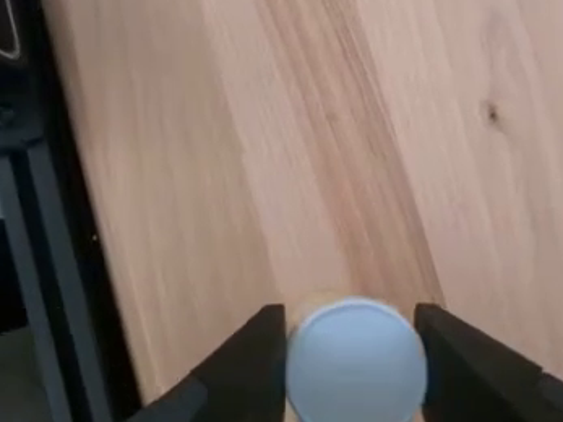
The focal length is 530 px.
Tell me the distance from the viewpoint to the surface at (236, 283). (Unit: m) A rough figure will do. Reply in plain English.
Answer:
It's 0.16 metres away.
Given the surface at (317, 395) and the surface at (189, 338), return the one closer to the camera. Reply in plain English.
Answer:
Should be the surface at (317, 395).
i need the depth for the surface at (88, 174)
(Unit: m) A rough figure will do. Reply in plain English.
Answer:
It's about 0.17 metres away.
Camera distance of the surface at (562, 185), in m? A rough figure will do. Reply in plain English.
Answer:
Estimated at 0.15 metres.
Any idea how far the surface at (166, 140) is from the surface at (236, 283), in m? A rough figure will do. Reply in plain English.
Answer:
I'd say 0.05 metres.
